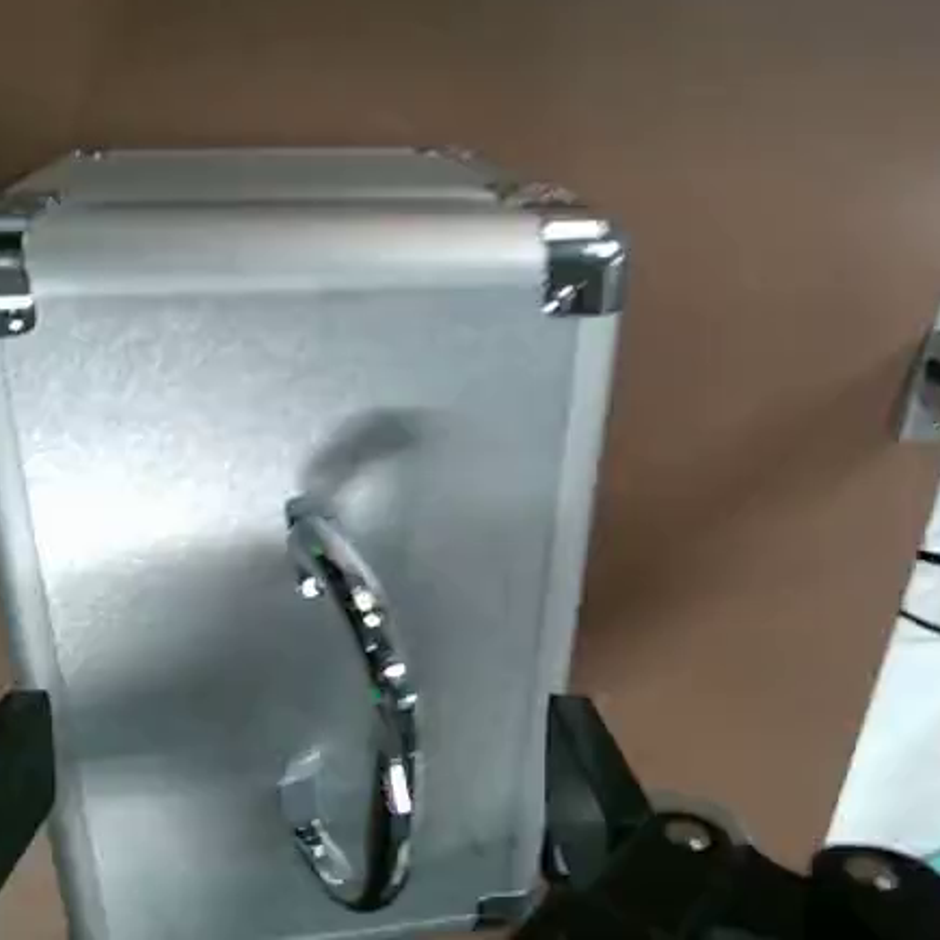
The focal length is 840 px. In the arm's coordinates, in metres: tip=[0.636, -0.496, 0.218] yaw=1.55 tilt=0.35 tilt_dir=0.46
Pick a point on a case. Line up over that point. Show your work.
Case: at (219, 552)
Going straight down, the gripper lands at: (279, 537)
Error right in the image ≈ -0.015 m
Error up in the image ≈ -0.003 m
Image right, in the arm's axes = (cos(yaw), sin(yaw)) = (cos(1.55), sin(1.55)) = (0.021, 1.000)
Image up, in the arm's axes = (-sin(yaw), cos(yaw)) = (-1.000, 0.021)
Move = error right × image right + error up × image up = -0.015 × (0.021, 1.000) + (-0.003) × (-1.000, 0.021) = (0.003, -0.015) m
Target = tip + move = (0.636, -0.496) + (0.003, -0.015) = (0.639, -0.511) m
Distance to move = √(0.003² + (-0.015)²) = 0.015 m
Lined up before the move (within 0.02 m)? 0.015 < 0.02, so yes
